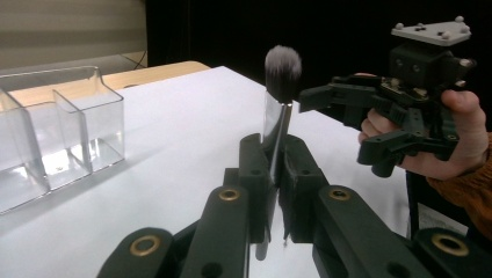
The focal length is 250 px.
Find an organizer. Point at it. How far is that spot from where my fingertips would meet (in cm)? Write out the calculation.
Where the fingertips would meet: pixel (267, 155), depth ≈ 11.4 cm
Organizer: pixel (62, 138), depth ≈ 23.1 cm
Ahead = object depth − fingertip depth = 23.1 − 11.4 = 11.7 cm
Right of the fingertips ≈ -18.0 cm
Down from the fingertips ≈ -0.8 cm
Straight-line distance = √(ahead² + right² + down²) = √(11.7² + (-18.0)² + (-0.8)²) = 21.5 cm
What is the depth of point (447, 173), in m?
0.28
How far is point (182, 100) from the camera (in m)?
0.47
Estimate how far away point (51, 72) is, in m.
0.25
